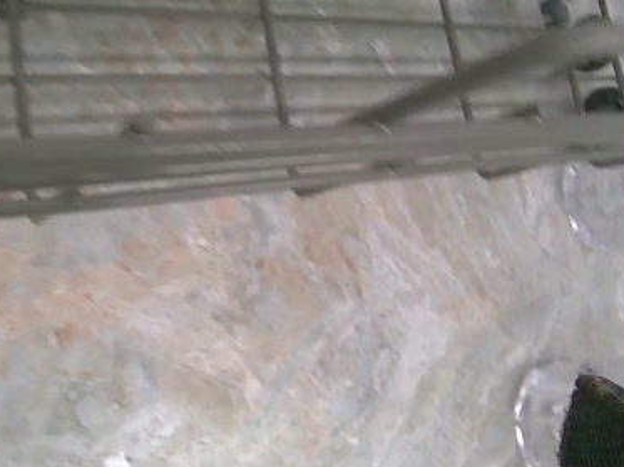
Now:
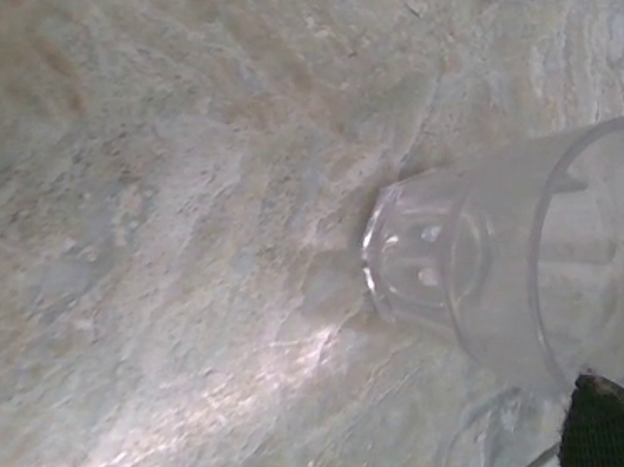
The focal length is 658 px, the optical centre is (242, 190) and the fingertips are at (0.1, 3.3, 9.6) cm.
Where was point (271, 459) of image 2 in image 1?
out of view
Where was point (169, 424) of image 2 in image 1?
out of view
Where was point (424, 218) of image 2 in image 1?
[553, 396]
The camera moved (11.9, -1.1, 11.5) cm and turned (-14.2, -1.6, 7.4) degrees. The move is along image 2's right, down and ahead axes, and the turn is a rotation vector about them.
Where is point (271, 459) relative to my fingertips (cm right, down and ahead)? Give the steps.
Same point in image 1: out of view, so can't triangulate
Depth by eye ≈ 22.7 cm
Right of the camera = (x − centre x) × depth ÷ focal length = (271 − 242) × 22.7 ÷ 658 = 1.0 cm
Down from the camera = (y − centre y) × depth ÷ focal length = (459 − 190) × 22.7 ÷ 658 = 9.3 cm
Offset = (right, down, depth) − fingertips = (1.0, 9.3, 22.7) − (0.1, 3.3, 9.6) = (0.9, 6.0, 13.1) cm
Between the fingers? no
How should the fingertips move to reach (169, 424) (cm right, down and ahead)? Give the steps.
Same point in image 1: out of view, so can't triangulate
Depth by eye ≈ 21.3 cm
Right of the camera = (x − centre x) × depth ÷ focal length = (169 − 242) × 21.3 ÷ 658 = -2.4 cm
Down from the camera = (y − centre y) × depth ÷ focal length = (424 − 190) × 21.3 ÷ 658 = 7.6 cm
Offset = (right, down, depth) − fingertips = (-2.4, 7.6, 21.3) − (0.1, 3.3, 9.6) = (-2.5, 4.3, 11.7) cm
Between the fingers? no
